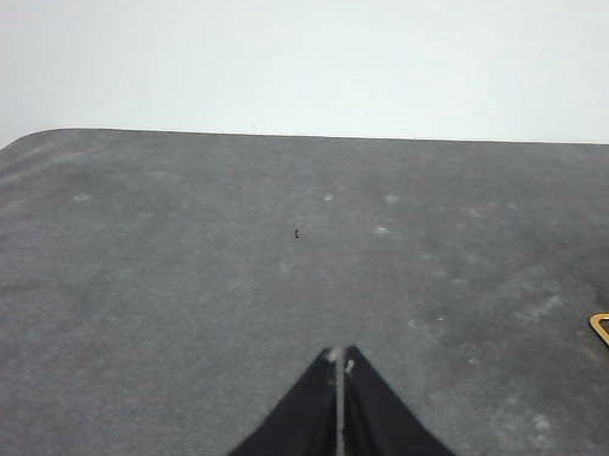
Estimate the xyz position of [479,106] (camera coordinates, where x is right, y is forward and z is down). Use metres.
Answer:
(0.234, 0.720, -0.163)

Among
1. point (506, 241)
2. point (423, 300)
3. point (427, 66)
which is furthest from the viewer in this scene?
point (427, 66)

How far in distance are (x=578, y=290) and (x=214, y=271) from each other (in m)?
0.29

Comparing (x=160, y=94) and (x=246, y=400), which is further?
(x=160, y=94)

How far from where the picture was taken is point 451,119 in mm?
731

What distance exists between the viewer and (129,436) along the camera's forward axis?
0.965 feet

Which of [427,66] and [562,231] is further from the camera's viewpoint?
[427,66]

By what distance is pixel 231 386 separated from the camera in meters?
0.33

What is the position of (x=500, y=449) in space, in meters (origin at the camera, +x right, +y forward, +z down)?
(0.103, 0.281, 0.117)

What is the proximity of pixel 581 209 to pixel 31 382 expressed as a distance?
1.670 ft

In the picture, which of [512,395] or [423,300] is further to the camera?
[423,300]

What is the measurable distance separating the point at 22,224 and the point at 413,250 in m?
0.36

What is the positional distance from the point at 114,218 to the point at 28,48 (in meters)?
0.34

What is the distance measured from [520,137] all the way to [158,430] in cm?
62.2

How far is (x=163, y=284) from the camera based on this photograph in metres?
0.43

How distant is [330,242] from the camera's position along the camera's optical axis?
49.0 centimetres

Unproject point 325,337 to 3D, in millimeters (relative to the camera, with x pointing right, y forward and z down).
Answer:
(14, 367, 74)

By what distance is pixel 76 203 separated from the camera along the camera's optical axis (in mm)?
561

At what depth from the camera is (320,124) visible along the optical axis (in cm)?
74.6

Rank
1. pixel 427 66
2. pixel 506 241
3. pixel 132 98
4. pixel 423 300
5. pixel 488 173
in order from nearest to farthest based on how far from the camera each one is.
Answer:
pixel 423 300 < pixel 506 241 < pixel 488 173 < pixel 427 66 < pixel 132 98

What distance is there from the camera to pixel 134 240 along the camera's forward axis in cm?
49.2

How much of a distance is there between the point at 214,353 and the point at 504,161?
478 millimetres

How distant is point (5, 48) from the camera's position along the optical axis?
0.73 m
